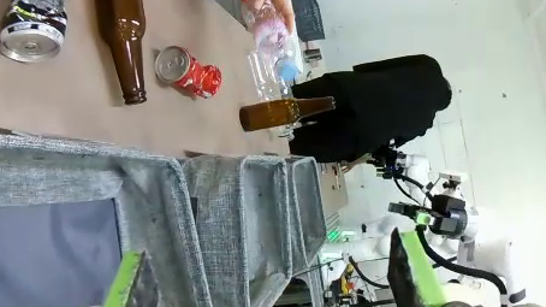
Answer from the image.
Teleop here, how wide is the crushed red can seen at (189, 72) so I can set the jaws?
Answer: 2.2 in
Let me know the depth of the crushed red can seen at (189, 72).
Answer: 23.2 in
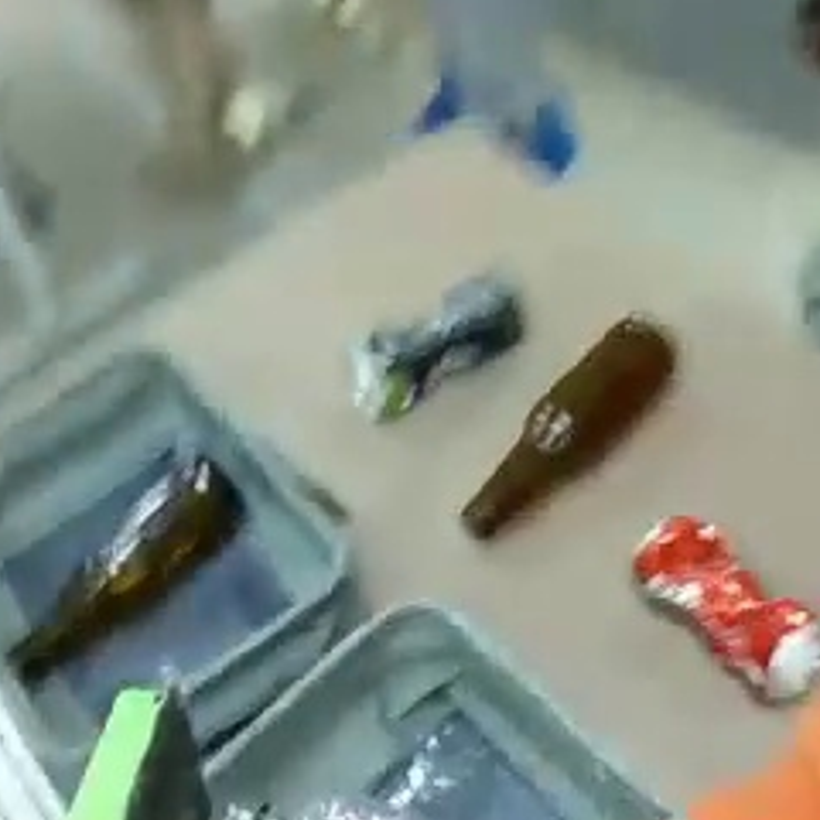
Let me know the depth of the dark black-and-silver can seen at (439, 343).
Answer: 34.9 in
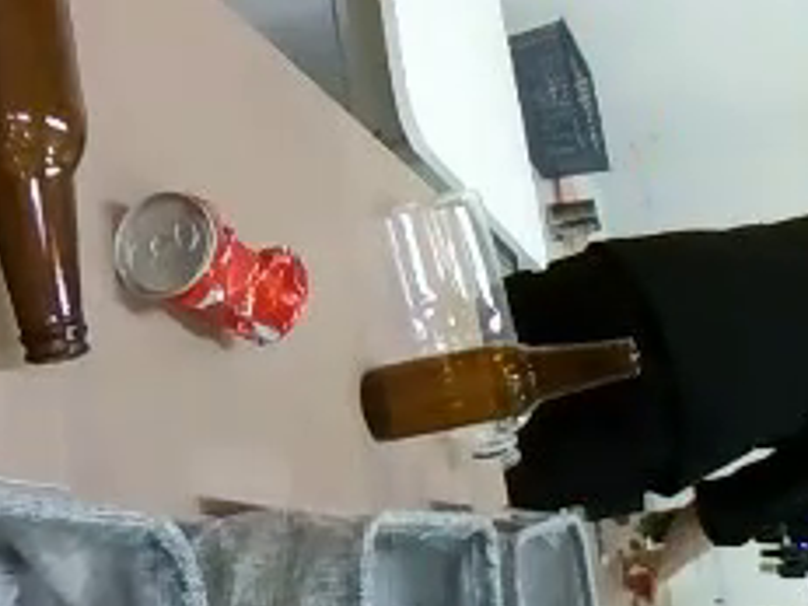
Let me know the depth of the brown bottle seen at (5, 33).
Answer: 17.7 in
